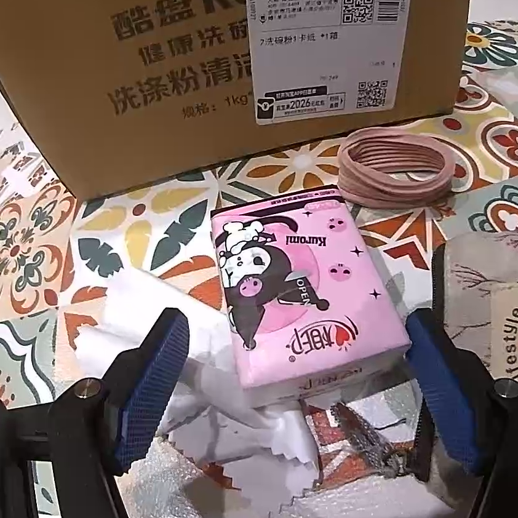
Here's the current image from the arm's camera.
1. From the pink tissue pack located at (316, 323), how far is the cardboard box located at (66, 4)? A rough figure will do.
~6 inches
2. What's the actual width across the pink tissue pack? A rough figure will do.
~2 inches
3. Need depth of the cardboard box from the camera. A rough figure will do.
~4 inches
